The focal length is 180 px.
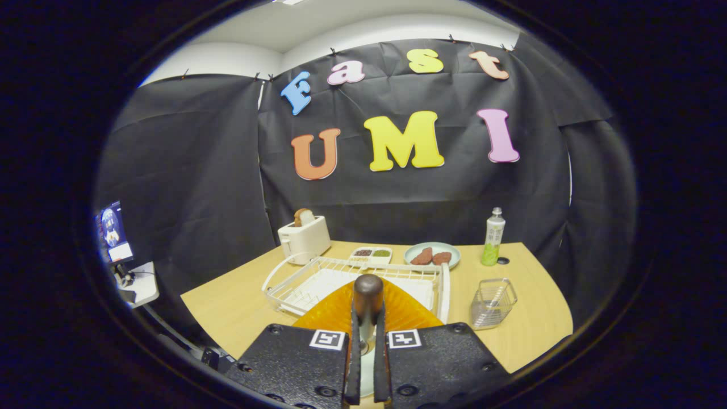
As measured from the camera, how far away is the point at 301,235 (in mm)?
620

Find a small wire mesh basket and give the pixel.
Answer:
[493,302]

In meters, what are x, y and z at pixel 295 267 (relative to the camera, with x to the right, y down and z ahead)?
(-0.278, 0.253, 0.625)

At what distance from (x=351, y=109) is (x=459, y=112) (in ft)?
1.776

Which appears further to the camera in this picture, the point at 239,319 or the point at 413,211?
the point at 413,211

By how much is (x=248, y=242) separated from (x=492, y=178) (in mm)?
1411

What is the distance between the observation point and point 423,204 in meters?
0.822

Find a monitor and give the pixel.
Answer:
(113,232)

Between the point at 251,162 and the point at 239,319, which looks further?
the point at 251,162

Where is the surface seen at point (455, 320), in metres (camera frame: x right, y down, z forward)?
(0.196, 0.287, 0.302)

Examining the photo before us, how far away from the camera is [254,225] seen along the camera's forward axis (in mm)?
1002

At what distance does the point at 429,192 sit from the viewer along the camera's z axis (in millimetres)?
802

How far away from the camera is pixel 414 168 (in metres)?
0.800

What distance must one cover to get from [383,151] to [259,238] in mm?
967

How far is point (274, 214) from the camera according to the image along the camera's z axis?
1.085 m

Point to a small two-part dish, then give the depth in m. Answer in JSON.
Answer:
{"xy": [372, 254], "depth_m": 0.693}

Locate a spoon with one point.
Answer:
(367, 292)

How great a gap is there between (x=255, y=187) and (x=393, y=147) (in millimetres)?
878

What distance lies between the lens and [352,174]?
89.7 centimetres

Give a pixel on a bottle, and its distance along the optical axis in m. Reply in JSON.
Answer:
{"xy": [493, 237], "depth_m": 0.480}

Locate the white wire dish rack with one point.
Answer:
(295, 287)

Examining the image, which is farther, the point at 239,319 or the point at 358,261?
the point at 358,261

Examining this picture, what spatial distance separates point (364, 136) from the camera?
83.4 cm
